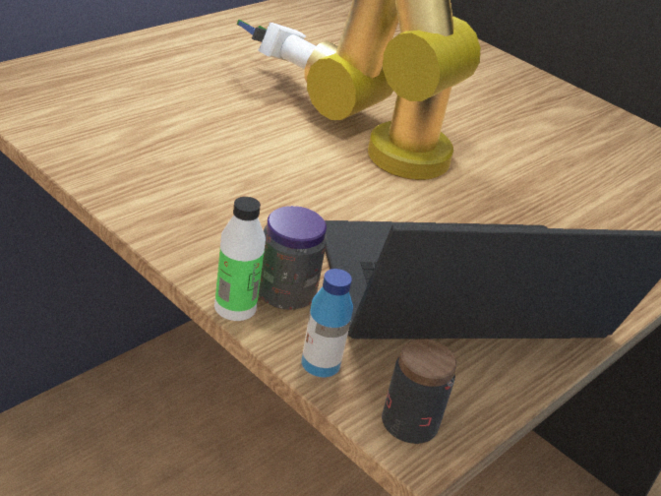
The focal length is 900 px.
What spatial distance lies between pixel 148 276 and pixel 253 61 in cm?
63.6

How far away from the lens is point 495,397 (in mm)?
1049

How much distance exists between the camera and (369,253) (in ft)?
3.988

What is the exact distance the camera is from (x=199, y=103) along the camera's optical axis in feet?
4.926

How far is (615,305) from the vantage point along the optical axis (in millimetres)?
1098

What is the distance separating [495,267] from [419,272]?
0.277ft

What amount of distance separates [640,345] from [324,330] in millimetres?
1105

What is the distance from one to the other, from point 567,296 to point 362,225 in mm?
318

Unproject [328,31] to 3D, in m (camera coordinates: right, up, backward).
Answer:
(-0.005, 0.435, -1.817)

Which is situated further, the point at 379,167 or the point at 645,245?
the point at 379,167

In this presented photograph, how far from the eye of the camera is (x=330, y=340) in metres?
0.997

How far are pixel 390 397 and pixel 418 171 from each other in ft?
1.716

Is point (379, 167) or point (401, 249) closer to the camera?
point (401, 249)

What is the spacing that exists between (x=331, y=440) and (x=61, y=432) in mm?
1142

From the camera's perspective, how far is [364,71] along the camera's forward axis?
1.420m

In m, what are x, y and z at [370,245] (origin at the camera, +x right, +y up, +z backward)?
(0.054, 0.003, -1.230)

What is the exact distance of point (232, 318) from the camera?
1.083 m

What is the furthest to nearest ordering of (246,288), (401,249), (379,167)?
(379,167) > (246,288) > (401,249)

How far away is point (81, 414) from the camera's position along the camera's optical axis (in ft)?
6.556

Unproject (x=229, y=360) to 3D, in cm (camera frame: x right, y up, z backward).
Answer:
(-24.7, -27.6, -220.6)

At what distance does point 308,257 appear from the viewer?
41.93 inches

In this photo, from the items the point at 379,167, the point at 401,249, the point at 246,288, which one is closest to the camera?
the point at 401,249
